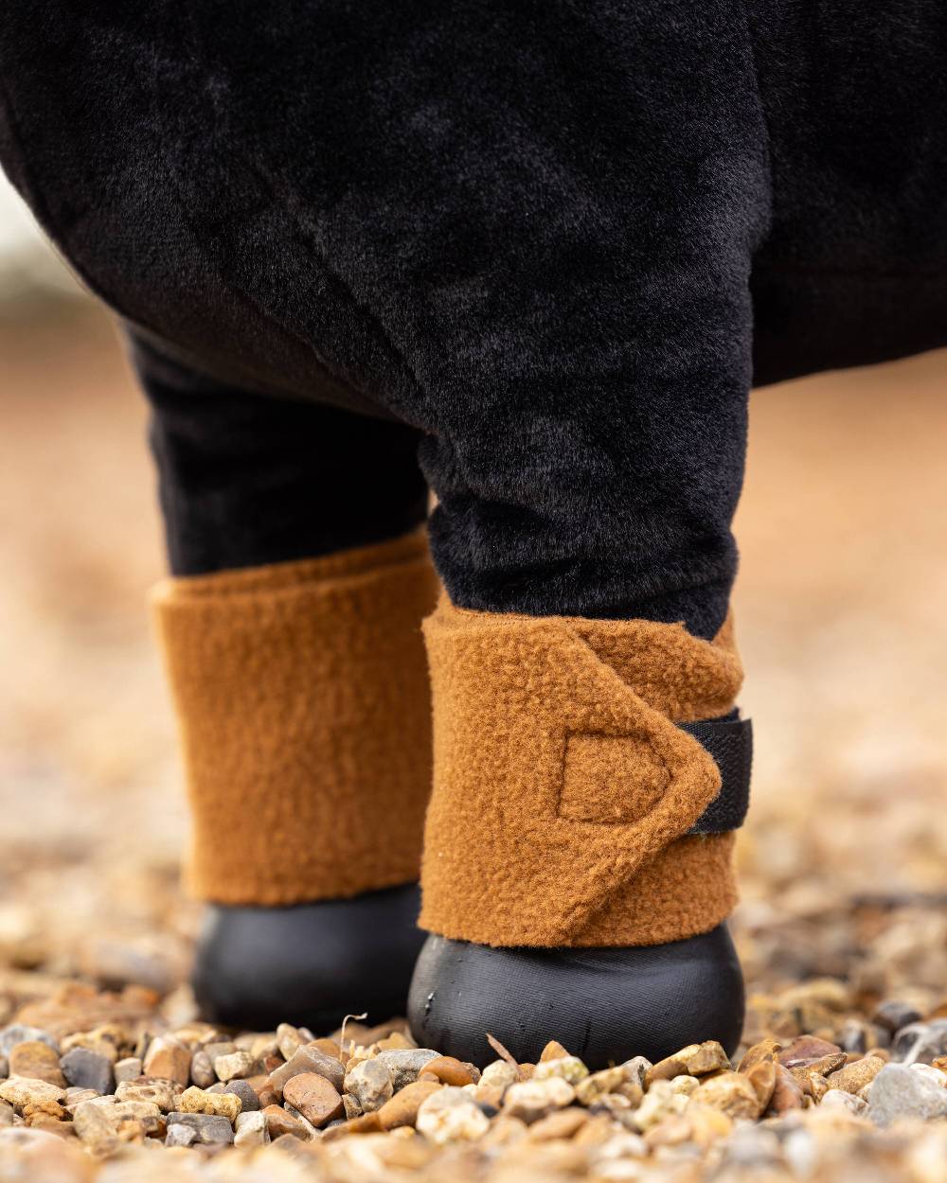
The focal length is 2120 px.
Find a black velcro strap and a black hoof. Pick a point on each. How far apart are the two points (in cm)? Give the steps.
Black velcro strap: at (730, 768), depth ≈ 36.3 cm
Black hoof: at (577, 999), depth ≈ 35.9 cm
Offset in the image plane ≈ 4.7 cm
Depth offset = 36.3 - 35.9 = 0.4 cm
Straight-line distance = √(offset in the image plane² + depth offset²) = √(4.7² + 0.4²) = 4.7 cm
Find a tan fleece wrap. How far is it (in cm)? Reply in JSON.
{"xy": [304, 722], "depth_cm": 43.1}
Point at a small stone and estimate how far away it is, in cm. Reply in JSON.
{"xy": [690, 1063], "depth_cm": 35.6}
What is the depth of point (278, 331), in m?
0.362
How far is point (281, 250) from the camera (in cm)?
34.9
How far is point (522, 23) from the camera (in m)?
0.337
